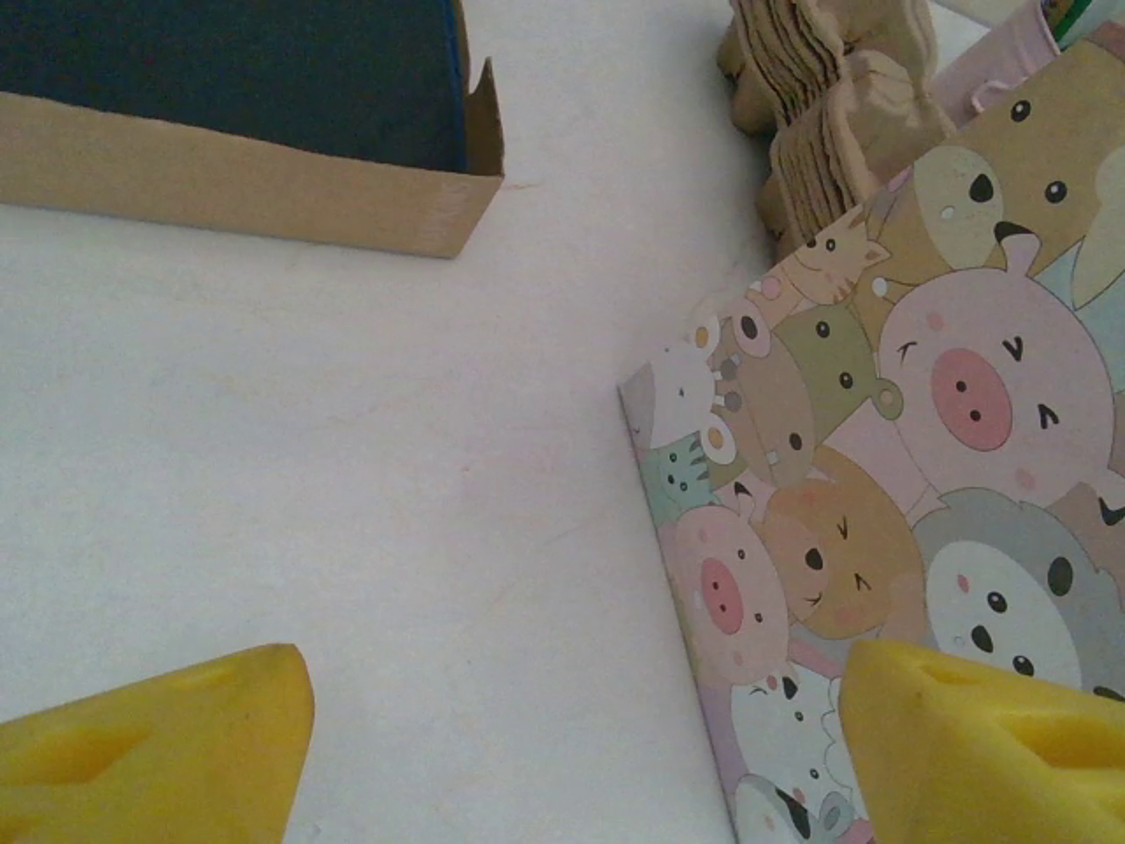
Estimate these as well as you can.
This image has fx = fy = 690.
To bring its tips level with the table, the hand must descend 16.6 cm.
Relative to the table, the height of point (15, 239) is 0.0 cm.
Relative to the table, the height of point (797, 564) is 7.7 cm.
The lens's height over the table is 25.5 cm.
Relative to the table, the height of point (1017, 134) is 18.8 cm.
